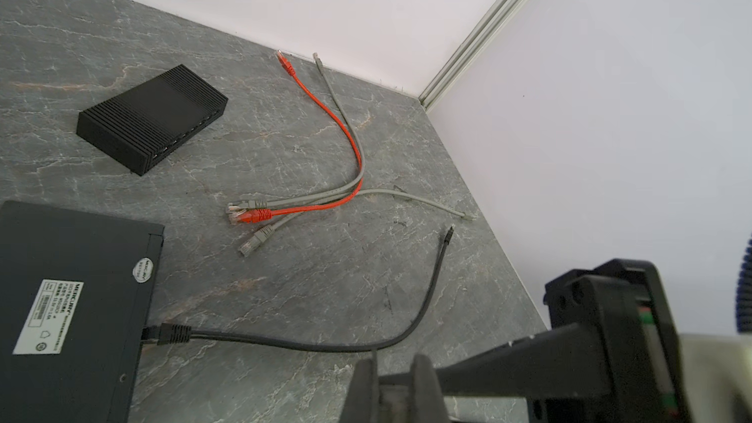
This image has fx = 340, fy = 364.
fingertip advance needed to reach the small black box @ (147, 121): 278 mm
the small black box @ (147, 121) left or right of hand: Left
